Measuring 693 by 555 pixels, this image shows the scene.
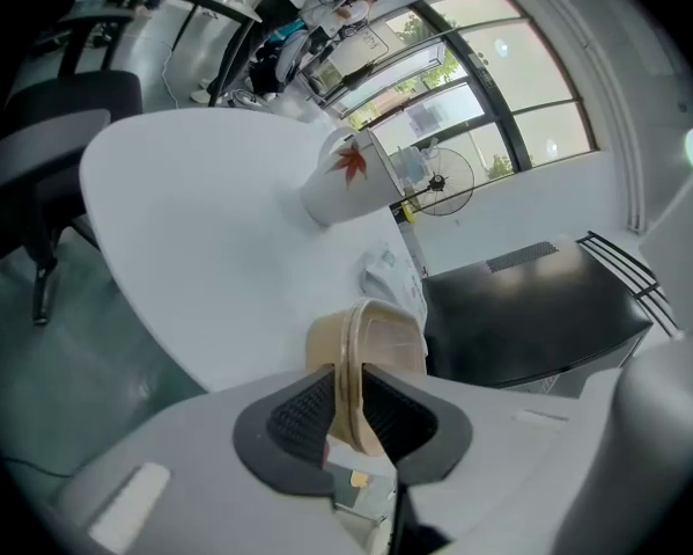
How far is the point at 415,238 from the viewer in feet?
8.95

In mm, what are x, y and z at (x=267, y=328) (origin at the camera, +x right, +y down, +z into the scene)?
(-56, 36, 115)

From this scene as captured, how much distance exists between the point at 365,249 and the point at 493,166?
326.6 centimetres

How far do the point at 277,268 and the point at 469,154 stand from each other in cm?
331.1

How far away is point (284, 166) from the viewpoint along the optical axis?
174 millimetres

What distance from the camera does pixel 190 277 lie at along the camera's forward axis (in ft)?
0.27

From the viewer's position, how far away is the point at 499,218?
2042mm

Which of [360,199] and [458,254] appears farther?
[458,254]

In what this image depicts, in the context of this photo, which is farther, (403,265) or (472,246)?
(472,246)

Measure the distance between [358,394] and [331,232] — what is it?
178 mm

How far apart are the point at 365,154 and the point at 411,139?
314.8 cm

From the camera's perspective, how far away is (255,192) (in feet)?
0.44

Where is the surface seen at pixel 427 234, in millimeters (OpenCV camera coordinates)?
(1311, -702, 2643)

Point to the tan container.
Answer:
(369,342)

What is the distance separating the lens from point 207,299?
0.09m

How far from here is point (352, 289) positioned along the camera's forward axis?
0.715 feet

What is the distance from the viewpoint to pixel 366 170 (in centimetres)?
13.8

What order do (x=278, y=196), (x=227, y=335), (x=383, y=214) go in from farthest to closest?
1. (x=383, y=214)
2. (x=278, y=196)
3. (x=227, y=335)
